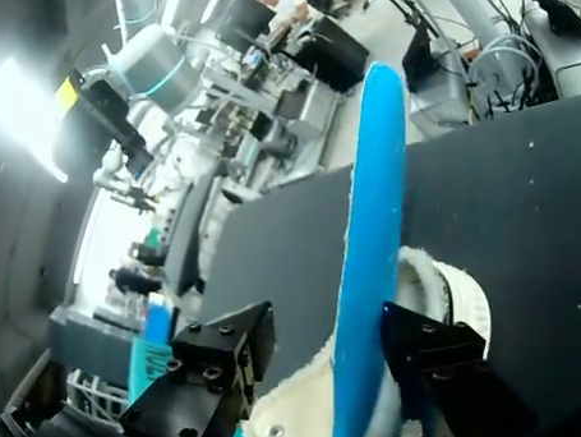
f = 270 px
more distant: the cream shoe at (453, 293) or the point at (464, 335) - The cream shoe at (453, 293).
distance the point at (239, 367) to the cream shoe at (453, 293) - 10.8 centimetres.
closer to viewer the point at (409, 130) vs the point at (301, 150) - The point at (409, 130).
